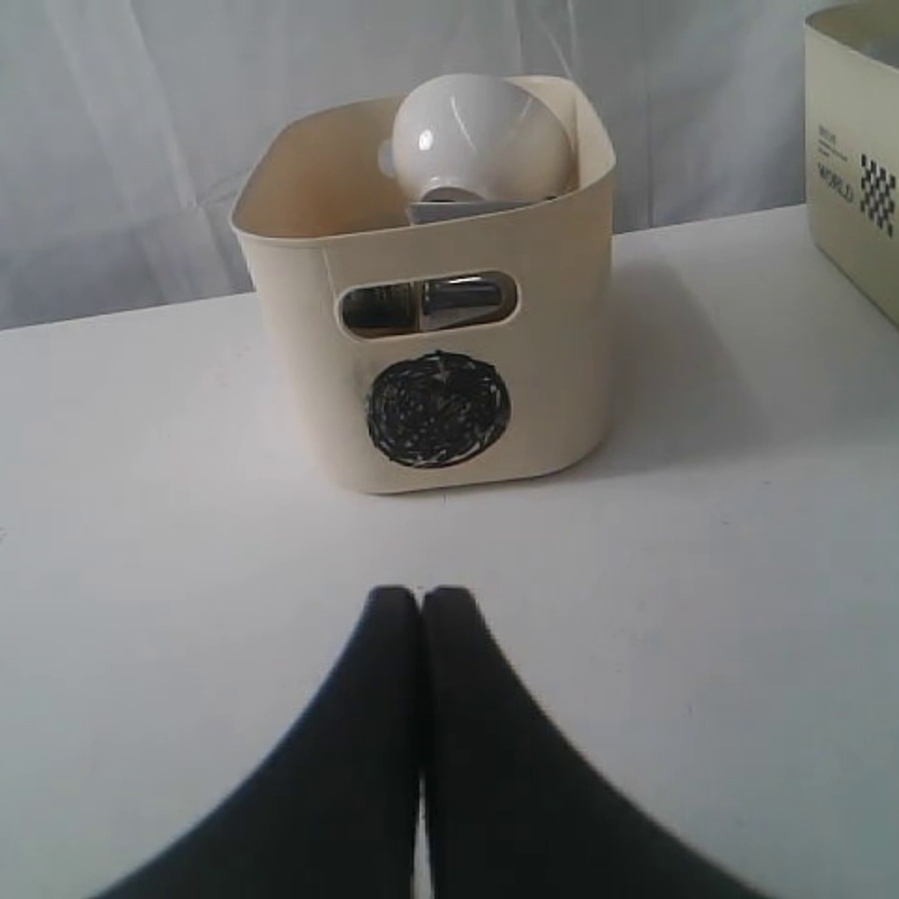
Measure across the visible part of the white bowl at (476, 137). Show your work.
True size ≈ 10.3 cm
Opposite edges: (392, 138), (568, 138)
Apparent size = 568 - 392 = 176 px
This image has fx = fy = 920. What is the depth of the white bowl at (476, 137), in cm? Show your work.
Distance = focal length * true size / apparent size = 920 * 10.3 / 176 = 53.8 cm
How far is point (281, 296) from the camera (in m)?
0.40
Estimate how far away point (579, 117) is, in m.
0.50
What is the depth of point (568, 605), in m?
0.38
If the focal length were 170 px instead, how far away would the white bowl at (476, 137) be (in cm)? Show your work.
Distance = focal length * true size / apparent size = 170 * 10.3 / 176 = 9.9 cm
